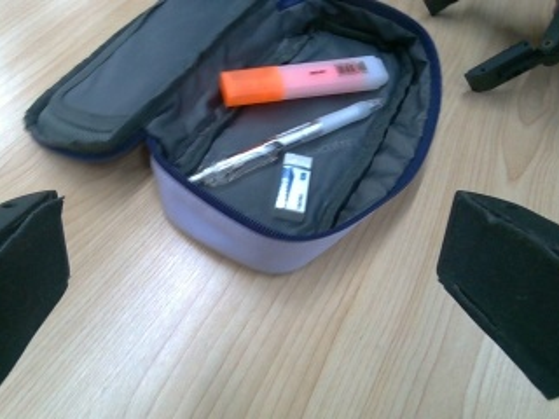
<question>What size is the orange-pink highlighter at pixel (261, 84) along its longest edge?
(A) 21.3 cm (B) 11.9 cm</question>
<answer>(B)</answer>
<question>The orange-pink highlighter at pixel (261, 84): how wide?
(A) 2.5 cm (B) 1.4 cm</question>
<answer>(A)</answer>
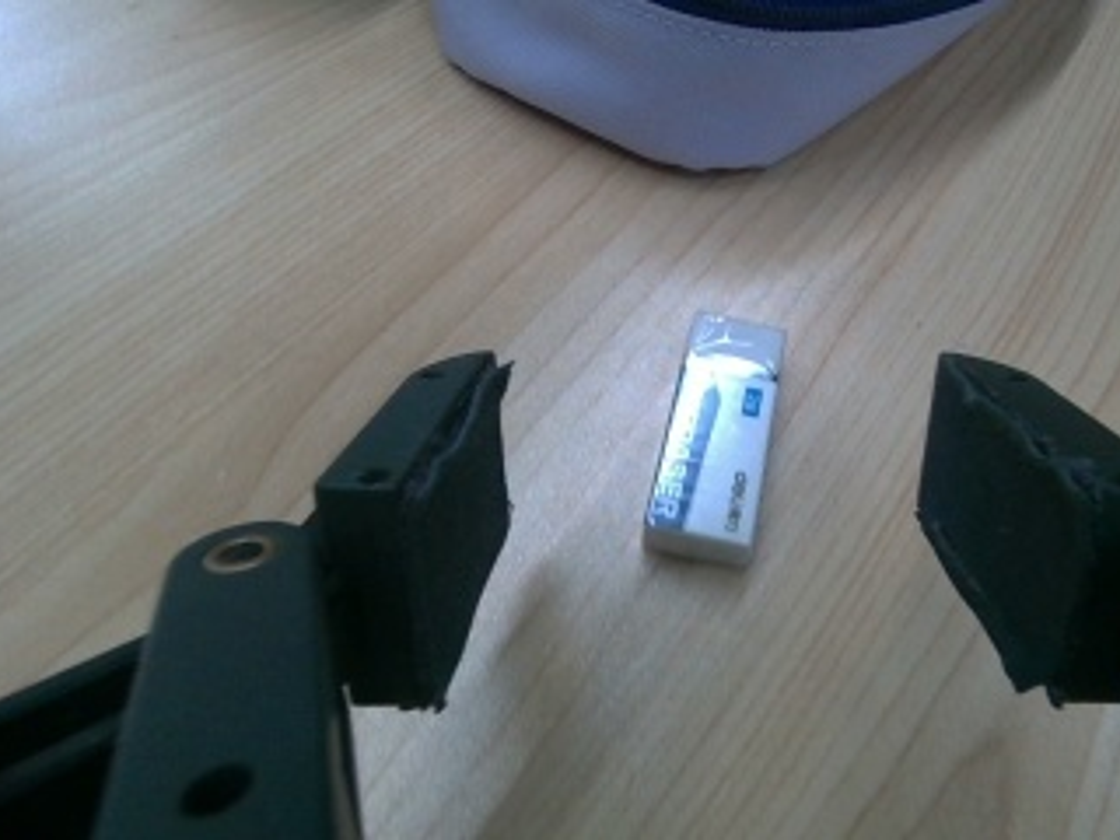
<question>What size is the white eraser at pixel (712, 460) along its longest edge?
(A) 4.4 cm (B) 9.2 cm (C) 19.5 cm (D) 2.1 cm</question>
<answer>(A)</answer>
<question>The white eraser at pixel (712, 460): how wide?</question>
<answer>1.8 cm</answer>
